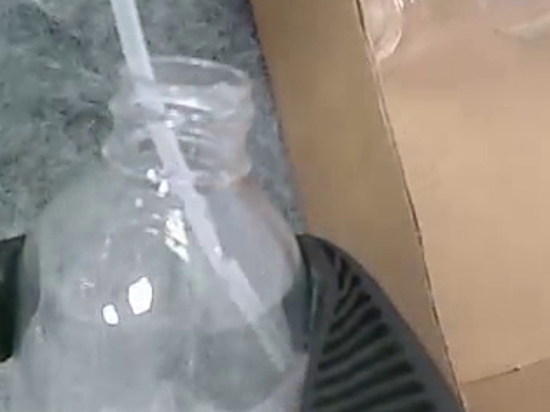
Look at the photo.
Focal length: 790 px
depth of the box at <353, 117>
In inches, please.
Estimated at 7.0 inches.
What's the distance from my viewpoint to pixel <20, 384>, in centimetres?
Looks like 12.7 centimetres.
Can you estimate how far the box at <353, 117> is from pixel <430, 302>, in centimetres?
approx 4.3 centimetres
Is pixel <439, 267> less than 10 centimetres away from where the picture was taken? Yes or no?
No.
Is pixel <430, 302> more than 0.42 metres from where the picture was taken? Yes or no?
No.
